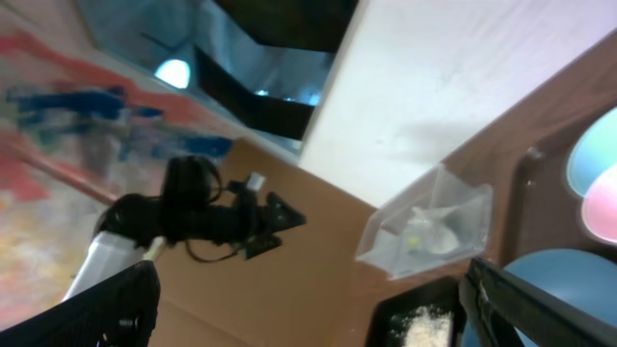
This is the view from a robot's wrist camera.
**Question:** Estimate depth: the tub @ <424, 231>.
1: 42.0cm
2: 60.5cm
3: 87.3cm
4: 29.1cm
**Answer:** 2

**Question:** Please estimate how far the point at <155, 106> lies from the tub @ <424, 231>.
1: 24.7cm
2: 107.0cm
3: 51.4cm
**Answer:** 2

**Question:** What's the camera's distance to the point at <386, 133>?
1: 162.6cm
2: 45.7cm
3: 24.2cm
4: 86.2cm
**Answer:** 4

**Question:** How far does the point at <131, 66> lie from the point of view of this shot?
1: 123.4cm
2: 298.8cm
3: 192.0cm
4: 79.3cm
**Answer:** 1

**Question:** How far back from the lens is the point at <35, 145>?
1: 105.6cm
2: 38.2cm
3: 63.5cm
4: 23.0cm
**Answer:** 1

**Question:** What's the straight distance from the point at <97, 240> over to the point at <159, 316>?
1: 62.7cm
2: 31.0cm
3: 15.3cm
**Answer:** 1

